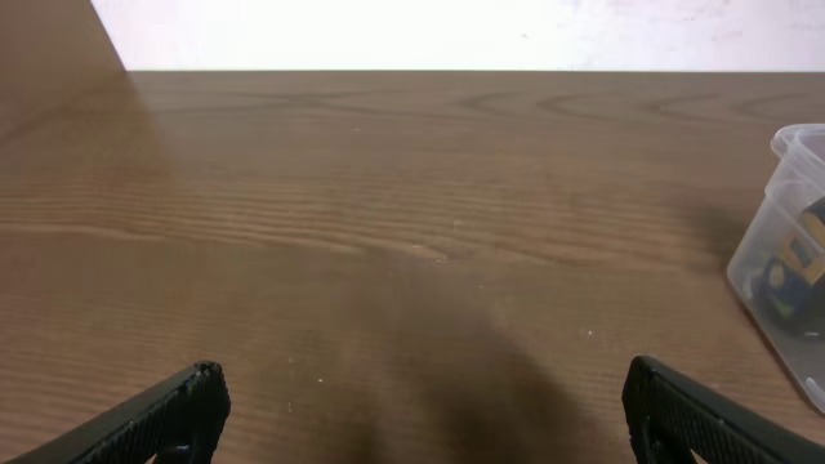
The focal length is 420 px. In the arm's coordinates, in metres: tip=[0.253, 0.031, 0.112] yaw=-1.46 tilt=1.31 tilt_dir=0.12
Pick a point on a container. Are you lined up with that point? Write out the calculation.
Container: at (777, 263)
Spot straight below the gripper: below the image
Gap right in the image ~ 0.195 m
Gap up in the image ~ 0.111 m
Image right, in the arm's axes = (cos(yaw), sin(yaw)) = (cos(-1.46), sin(-1.46)) = (0.111, -0.994)
Image up, in the arm's axes = (-sin(yaw), cos(yaw)) = (0.994, 0.111)
Move = gap right * image right + gap up * image up = 0.195 * (0.111, -0.994) + 0.111 * (0.994, 0.111) = (0.132, -0.182) m
Target = tip + move = (0.253, 0.031) + (0.132, -0.182) = (0.385, -0.151) m
Length of the move = sqrt(0.132**2 + (-0.182)**2) = 0.225 m
Lined up (within 0.02 m)? 0.225 >= 0.02, so no
